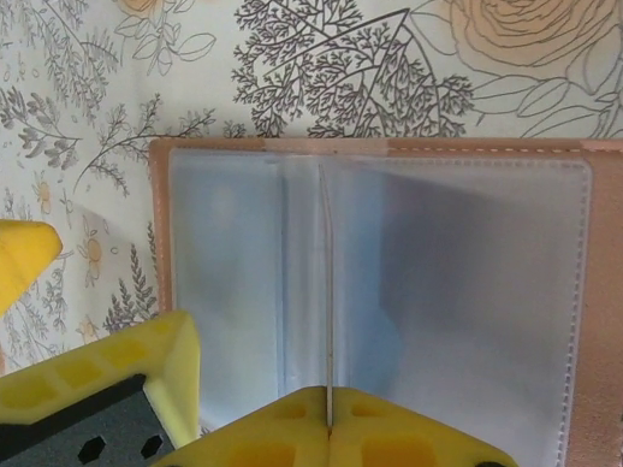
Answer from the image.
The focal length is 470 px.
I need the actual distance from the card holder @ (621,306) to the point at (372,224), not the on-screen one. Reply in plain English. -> A string stretched from the card holder @ (621,306) to the point at (372,224) would measure 0.058 m.
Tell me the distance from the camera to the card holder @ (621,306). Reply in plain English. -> The card holder @ (621,306) is at a depth of 0.090 m.
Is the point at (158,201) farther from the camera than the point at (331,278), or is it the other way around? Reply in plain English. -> Ranking the point at (158,201) and the point at (331,278) by depth, the farther comes out as the point at (158,201).
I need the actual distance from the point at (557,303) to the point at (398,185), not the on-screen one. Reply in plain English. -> The 3D distance between the point at (557,303) and the point at (398,185) comes to 0.045 m.
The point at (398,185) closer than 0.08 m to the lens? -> no
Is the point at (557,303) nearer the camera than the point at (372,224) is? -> yes
